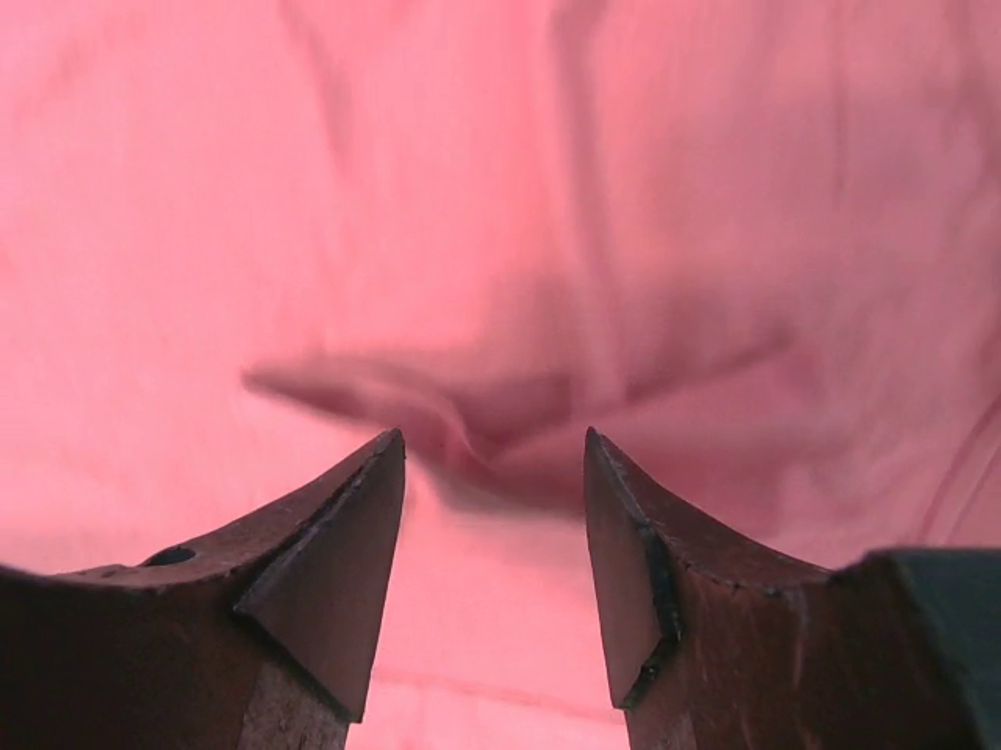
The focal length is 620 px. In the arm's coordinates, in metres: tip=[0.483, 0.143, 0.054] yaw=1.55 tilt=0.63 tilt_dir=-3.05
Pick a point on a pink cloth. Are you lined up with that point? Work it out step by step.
Pink cloth: at (696, 230)
Where the gripper would land if lowered vertically: (507, 401)
Gap right in the picture ≈ 0.053 m
Gap up in the picture ≈ 0.050 m
Picture right, in the arm's axes = (cos(yaw), sin(yaw)) = (cos(1.55), sin(1.55)) = (0.021, 1.000)
Picture up, in the arm's axes = (-sin(yaw), cos(yaw)) = (-1.000, 0.021)
Move = gap right × picture right + gap up × picture up = 0.053 × (0.021, 1.000) + 0.050 × (-1.000, 0.021) = (-0.049, 0.054) m
Target = tip + move = (0.483, 0.143) + (-0.049, 0.054) = (0.434, 0.197) m
Distance to move = √((-0.049)² + 0.054²) = 0.073 m
Lined up (within 0.02 m)? 0.073 ≥ 0.02, so no
